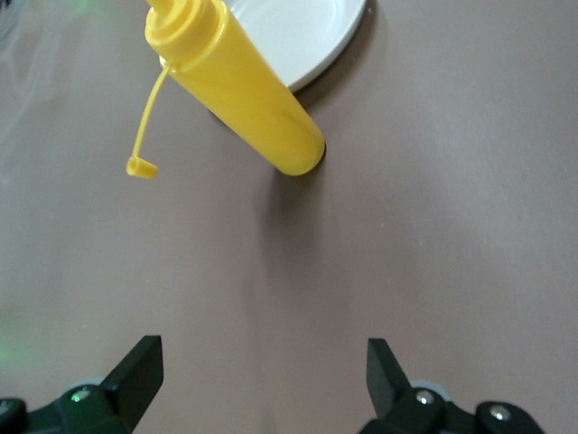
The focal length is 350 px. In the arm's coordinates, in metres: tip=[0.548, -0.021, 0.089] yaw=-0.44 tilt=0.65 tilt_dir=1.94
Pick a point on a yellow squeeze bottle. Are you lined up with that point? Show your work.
Yellow squeeze bottle: at (205, 50)
Going straight down, the gripper lands at: (333, 340)
Gap right in the picture ≈ -0.009 m
Gap up in the picture ≈ 0.138 m
Picture right, in the arm's axes = (cos(yaw), sin(yaw)) = (cos(-0.44), sin(-0.44)) = (0.905, -0.426)
Picture up, in the arm's axes = (-sin(yaw), cos(yaw)) = (0.426, 0.905)
Move = gap right · picture right + gap up · picture up = -0.009 · (0.905, -0.426) + 0.138 · (0.426, 0.905) = (0.051, 0.129) m
New position = tip + move = (0.548, -0.021) + (0.051, 0.129) = (0.599, 0.108) m
Length of the move = √(0.051² + 0.129²) = 0.139 m
Lined up (within 0.02 m)? 0.139 ≥ 0.02, so no
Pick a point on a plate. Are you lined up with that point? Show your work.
Plate: at (300, 35)
Going straight down, the gripper lands at: (333, 340)
Gap right in the picture ≈ -0.023 m
Gap up in the picture ≈ 0.277 m
Picture right, in the arm's axes = (cos(yaw), sin(yaw)) = (cos(-0.44), sin(-0.44)) = (0.905, -0.426)
Picture up, in the arm's axes = (-sin(yaw), cos(yaw)) = (0.426, 0.905)
Move = gap right · picture right + gap up · picture up = -0.023 · (0.905, -0.426) + 0.277 · (0.426, 0.905) = (0.097, 0.260) m
New position = tip + move = (0.548, -0.021) + (0.097, 0.260) = (0.645, 0.239) m
Length of the move = √(0.097² + 0.260²) = 0.278 m
Lined up (within 0.02 m)? 0.278 ≥ 0.02, so no
